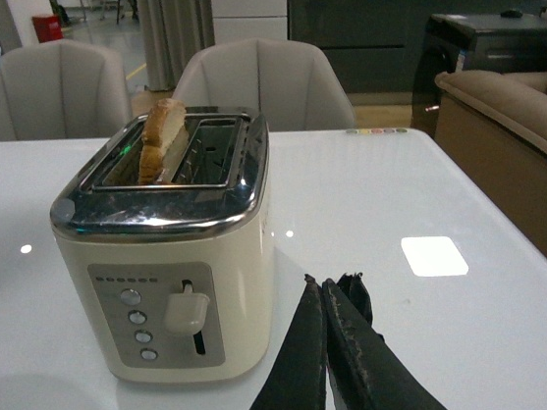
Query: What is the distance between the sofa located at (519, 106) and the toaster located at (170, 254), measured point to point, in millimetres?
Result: 1319 millimetres
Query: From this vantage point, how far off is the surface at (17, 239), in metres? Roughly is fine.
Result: 0.56 metres
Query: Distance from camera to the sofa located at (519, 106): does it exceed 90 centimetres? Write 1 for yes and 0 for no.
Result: 1
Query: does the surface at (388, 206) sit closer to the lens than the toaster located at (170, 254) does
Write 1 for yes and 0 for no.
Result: 0
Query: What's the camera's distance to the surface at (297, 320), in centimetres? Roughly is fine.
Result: 8 centimetres
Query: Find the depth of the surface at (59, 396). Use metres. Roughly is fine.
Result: 0.35 metres
